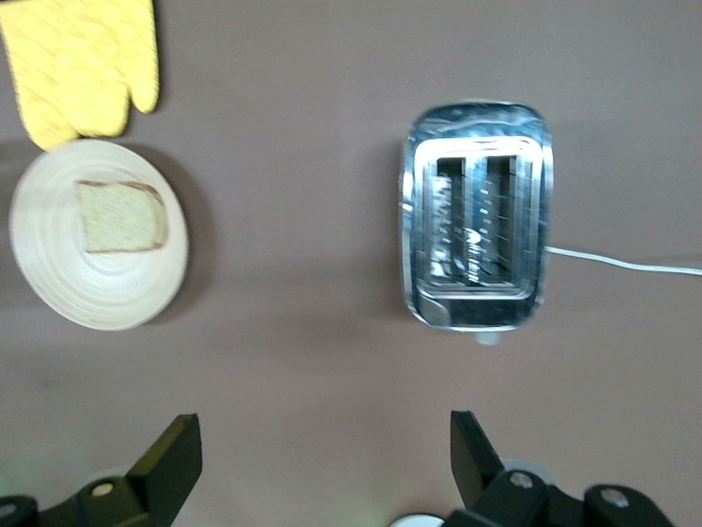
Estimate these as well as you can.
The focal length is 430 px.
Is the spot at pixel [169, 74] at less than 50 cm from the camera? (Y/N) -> N
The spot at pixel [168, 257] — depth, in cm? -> 67.6 cm or so.
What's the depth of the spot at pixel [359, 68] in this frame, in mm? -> Roughly 618 mm from the viewpoint.
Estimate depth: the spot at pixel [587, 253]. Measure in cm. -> Estimated at 61.9 cm.
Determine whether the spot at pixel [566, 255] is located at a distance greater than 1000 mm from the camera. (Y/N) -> N
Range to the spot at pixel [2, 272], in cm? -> Approximately 74.7 cm.
